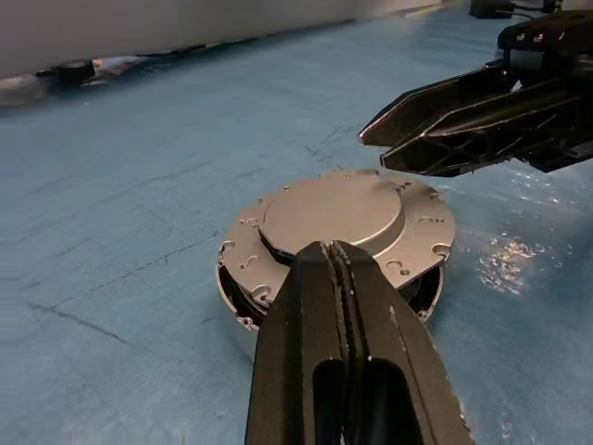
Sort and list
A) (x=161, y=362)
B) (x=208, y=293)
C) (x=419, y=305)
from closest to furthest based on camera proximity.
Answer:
(x=419, y=305)
(x=161, y=362)
(x=208, y=293)

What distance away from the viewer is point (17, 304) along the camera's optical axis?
18.0cm

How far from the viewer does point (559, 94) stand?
0.138 m

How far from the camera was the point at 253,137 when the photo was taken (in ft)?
1.069

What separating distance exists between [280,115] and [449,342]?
276 millimetres

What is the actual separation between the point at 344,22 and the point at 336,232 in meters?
0.780

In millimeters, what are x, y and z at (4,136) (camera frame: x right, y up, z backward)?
(-278, 85, -342)

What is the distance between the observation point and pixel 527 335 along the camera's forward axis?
0.518 feet

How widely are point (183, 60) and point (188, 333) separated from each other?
49.7 centimetres

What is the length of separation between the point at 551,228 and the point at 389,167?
0.440ft

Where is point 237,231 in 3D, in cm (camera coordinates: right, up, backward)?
(-2.5, -0.3, -15.6)

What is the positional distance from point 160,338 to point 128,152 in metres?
0.204

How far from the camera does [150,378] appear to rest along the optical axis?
147 mm

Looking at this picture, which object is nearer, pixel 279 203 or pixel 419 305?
pixel 419 305

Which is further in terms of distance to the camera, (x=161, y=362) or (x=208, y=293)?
(x=208, y=293)

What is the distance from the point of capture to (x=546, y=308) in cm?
16.9

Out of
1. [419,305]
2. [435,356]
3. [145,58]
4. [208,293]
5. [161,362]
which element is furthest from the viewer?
[145,58]

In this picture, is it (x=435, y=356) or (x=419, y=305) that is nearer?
(x=435, y=356)

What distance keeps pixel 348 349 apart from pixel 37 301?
18.2cm

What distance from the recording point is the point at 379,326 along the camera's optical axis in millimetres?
66

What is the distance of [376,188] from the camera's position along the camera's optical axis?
0.147m

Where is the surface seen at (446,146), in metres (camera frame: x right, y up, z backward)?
(0.058, 0.031, -0.141)

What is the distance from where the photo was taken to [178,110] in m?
0.384
